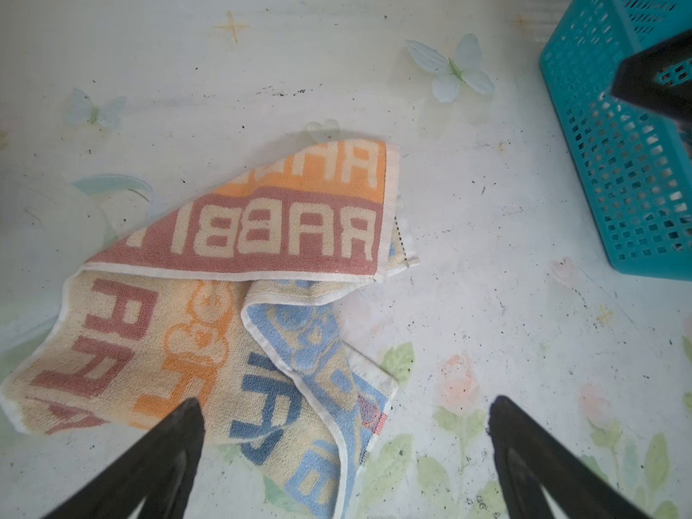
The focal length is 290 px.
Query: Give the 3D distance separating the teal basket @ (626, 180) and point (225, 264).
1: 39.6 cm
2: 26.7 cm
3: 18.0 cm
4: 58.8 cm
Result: 1
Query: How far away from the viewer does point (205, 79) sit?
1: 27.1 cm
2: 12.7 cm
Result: 1
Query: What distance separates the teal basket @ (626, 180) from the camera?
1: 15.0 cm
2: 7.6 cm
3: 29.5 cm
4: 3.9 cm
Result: 3
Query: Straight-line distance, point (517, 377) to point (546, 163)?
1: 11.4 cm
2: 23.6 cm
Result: 2
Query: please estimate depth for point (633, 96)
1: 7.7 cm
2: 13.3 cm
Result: 2
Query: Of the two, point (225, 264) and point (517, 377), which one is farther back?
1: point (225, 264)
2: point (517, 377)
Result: 2
